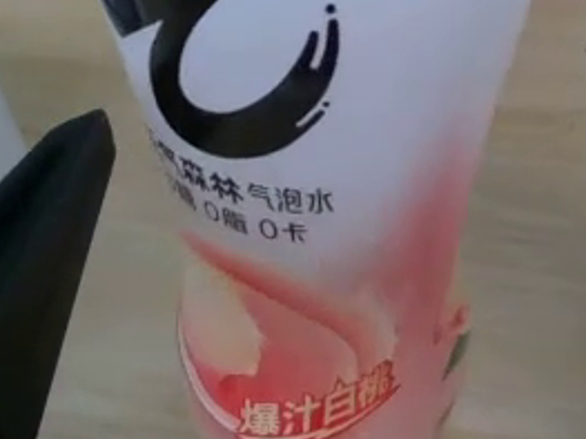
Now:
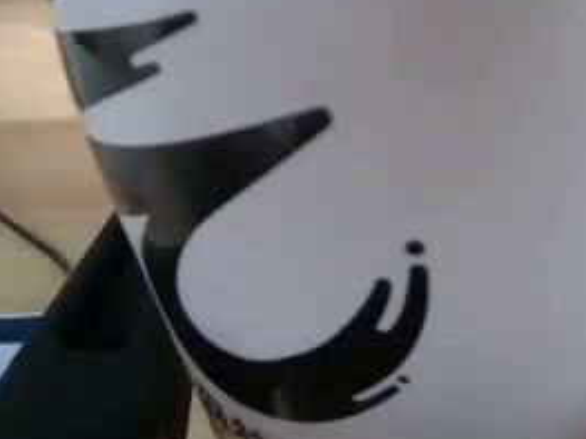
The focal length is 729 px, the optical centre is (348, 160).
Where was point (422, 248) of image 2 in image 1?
moved
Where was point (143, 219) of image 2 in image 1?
on the gripper
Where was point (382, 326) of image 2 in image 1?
moved
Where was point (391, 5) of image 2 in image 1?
out of view
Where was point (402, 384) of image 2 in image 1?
moved
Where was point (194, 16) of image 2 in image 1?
moved
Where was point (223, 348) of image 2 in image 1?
on the gripper
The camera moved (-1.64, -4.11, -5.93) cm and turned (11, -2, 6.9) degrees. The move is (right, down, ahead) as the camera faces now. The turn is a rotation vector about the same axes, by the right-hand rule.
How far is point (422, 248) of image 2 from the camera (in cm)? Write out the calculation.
In image 1: it moved, so can't triangulate
Estimated depth ≈ 6.3 cm
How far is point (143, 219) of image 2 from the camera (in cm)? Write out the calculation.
In image 1: it moves with the camera, so can't triangulate
Estimated depth ≈ 7.2 cm
